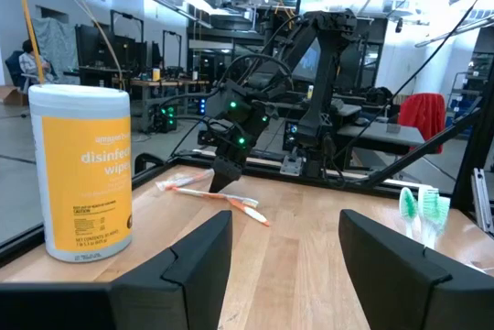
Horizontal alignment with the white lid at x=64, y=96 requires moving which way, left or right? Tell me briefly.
To bring the tool in line with the white lid at x=64, y=96, nudge it left.
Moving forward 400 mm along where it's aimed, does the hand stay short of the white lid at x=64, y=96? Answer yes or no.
no
